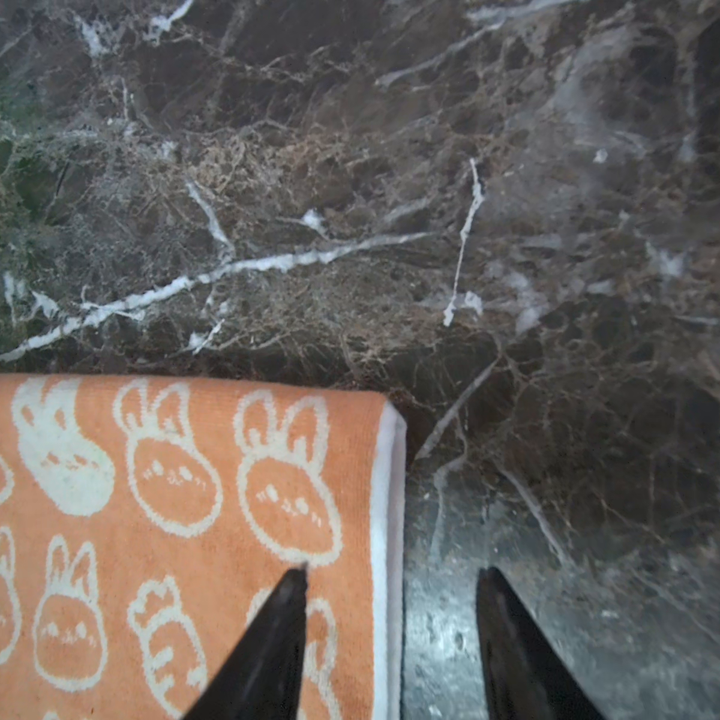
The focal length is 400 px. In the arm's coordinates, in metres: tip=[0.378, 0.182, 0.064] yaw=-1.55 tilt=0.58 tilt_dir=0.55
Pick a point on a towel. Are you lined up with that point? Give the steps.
Towel: pixel (110, 511)
Going straight down, the gripper lands at: (433, 513)
Error right in the image: about -0.148 m
Error up in the image: about -0.012 m
Image right, in the arm's axes = (cos(yaw), sin(yaw)) = (cos(-1.55), sin(-1.55)) = (0.021, -1.000)
Image up, in the arm's axes = (-sin(yaw), cos(yaw)) = (1.000, 0.021)
Move = error right * image right + error up * image up = -0.148 * (0.021, -1.000) + (-0.012) * (1.000, 0.021) = (-0.015, 0.148) m
Goal = tip + move = (0.378, 0.182) + (-0.015, 0.148) = (0.363, 0.330) m
Length of the move = sqrt((-0.015)^2 + 0.148^2) = 0.149 m
Lined up (within 0.02 m)? 0.149 >= 0.02, so no
